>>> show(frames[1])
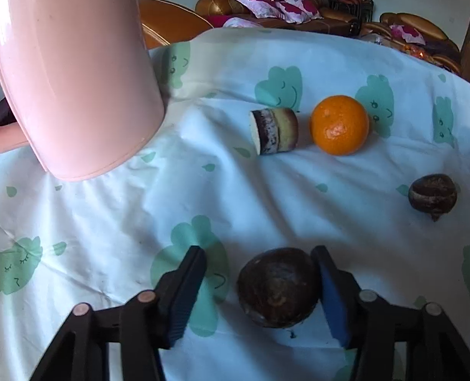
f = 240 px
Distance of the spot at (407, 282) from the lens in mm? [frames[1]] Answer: 103 millimeters.
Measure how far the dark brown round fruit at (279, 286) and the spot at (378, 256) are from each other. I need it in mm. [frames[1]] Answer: 71 millimeters.
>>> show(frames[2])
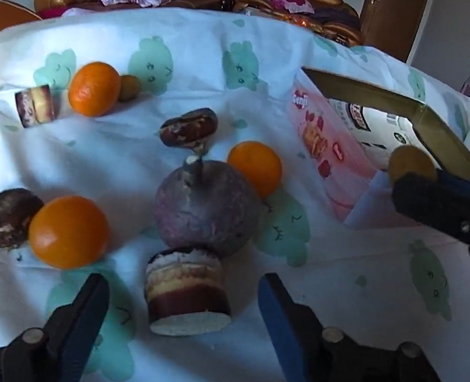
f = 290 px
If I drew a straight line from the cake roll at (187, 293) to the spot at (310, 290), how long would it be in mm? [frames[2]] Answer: 74 millimeters.
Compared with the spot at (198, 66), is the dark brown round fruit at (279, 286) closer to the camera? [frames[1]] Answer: Yes.
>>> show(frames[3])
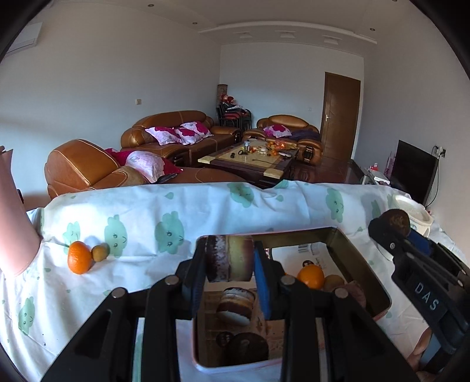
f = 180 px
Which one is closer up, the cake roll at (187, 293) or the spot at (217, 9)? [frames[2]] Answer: The cake roll at (187, 293).
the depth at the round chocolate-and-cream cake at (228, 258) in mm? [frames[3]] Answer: 104 millimeters.
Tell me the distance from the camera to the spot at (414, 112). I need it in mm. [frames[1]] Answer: 179 millimeters.
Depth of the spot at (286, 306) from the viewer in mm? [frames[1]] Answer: 87 millimeters.
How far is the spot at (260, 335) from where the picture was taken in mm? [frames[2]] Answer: 122 millimeters.
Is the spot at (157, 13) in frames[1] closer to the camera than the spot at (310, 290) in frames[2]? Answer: No.
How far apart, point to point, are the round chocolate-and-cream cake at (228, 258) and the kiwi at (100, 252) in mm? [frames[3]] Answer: 216 millimeters.
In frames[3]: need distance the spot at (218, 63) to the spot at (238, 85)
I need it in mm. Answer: 822 millimeters.
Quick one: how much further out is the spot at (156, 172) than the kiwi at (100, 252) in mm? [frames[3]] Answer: 997 millimeters.
